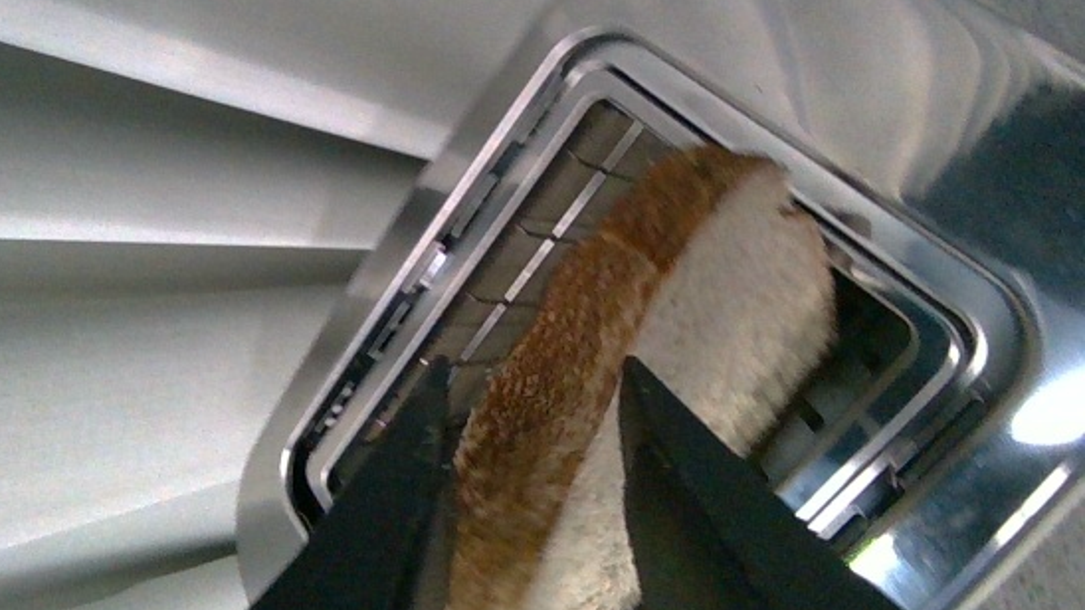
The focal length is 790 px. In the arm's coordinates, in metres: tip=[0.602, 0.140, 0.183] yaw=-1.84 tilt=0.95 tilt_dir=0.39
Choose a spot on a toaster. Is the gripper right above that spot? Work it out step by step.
Toaster: pixel (927, 111)
Where the gripper would land: (729, 365)
Offset right in the image: about 0.036 m
Offset up in the image: about 0.050 m
Image right, in the arm's axes = (cos(yaw), sin(yaw)) = (cos(-1.84), sin(-1.84)) = (-0.266, -0.964)
Image up, in the arm's axes = (-sin(yaw), cos(yaw)) = (0.964, -0.266)
Move = offset right * image right + offset up * image up = 0.036 * (-0.266, -0.964) + 0.050 * (0.964, -0.266) = (0.039, -0.048) m
Goal = tip + move = (0.602, 0.140) + (0.039, -0.048) = (0.641, 0.092) m
Distance to move = sqrt(0.039^2 + (-0.048)^2) = 0.062 m
Lined up (within 0.02 m)? 0.062 >= 0.02, so no
